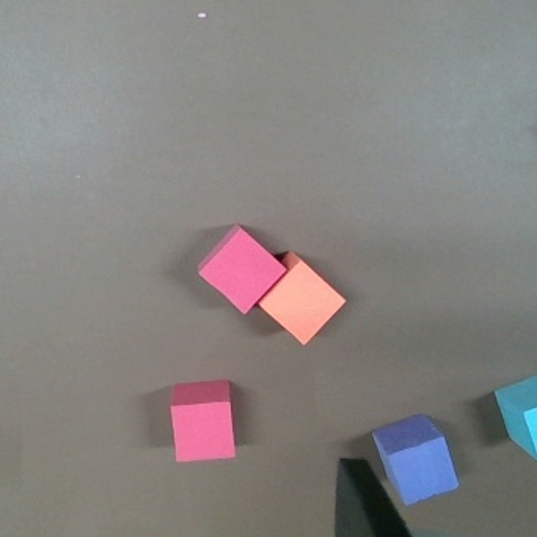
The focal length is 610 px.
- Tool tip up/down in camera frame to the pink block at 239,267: Up
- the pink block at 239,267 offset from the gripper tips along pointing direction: 41.9 centimeters
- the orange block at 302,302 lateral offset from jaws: Right by 11.1 centimeters
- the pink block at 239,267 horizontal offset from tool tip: Right by 5.0 centimeters
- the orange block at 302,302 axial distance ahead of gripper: 41.9 centimeters
